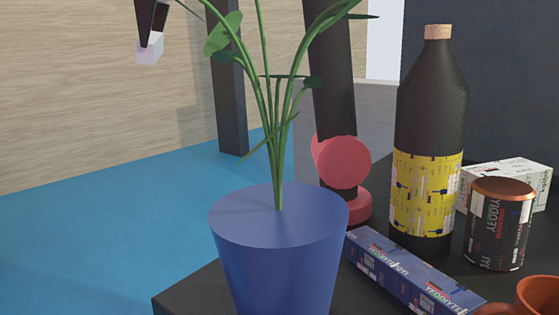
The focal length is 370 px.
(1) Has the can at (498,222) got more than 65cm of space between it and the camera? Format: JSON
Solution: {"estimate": false}
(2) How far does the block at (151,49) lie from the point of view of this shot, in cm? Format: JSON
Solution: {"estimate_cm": 54.1}
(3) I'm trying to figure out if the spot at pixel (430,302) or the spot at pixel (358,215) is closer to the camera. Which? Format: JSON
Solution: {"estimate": "spot at pixel (430,302)"}
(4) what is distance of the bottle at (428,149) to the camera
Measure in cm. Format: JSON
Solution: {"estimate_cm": 46.8}
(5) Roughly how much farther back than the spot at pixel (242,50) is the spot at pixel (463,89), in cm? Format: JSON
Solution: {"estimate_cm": 12.5}
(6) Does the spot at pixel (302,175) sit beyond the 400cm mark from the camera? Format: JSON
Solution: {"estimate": false}
